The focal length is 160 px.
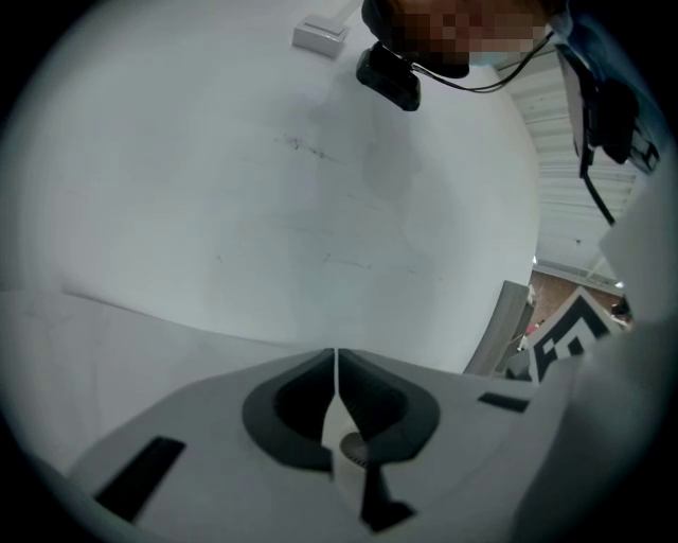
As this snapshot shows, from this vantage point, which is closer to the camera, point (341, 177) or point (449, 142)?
point (341, 177)

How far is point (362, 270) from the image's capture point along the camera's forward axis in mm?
269

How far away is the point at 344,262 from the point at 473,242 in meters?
0.394

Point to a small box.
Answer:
(319, 37)

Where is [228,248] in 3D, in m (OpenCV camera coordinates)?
(-0.153, -0.032, 0.193)

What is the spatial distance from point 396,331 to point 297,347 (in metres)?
0.215

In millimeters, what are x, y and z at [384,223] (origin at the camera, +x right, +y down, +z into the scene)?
(75, -83, 261)

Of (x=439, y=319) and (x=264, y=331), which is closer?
(x=264, y=331)

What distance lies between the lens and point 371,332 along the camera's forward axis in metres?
0.310

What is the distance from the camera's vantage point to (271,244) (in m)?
0.212

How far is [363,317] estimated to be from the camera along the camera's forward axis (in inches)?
11.58

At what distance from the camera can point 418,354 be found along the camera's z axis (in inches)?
15.46

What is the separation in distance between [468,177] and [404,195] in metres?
0.253

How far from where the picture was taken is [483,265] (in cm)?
42.9

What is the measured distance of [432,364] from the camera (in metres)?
0.441

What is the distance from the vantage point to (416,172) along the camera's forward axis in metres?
0.258

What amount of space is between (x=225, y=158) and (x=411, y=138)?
0.318 meters

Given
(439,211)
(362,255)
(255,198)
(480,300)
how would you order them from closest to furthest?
(255,198) < (362,255) < (439,211) < (480,300)
